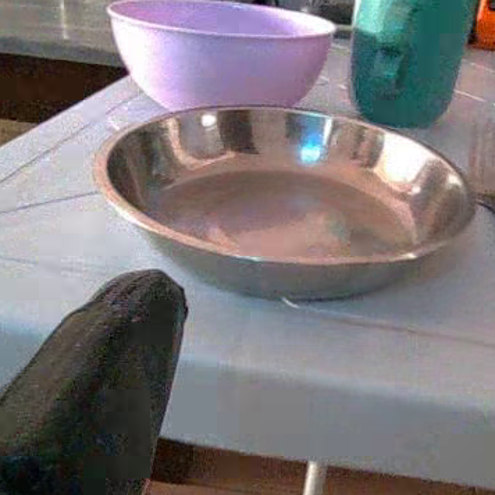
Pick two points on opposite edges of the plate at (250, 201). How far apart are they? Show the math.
Actual span ≈ 13.5 cm
Opposite edges: (101, 191), (472, 216)
Span in the image = sqrt((472 - 101)^2 + (216 - 191)^2) = 372 px
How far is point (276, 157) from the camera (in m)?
0.29
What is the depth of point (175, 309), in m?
0.10
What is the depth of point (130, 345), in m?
0.07
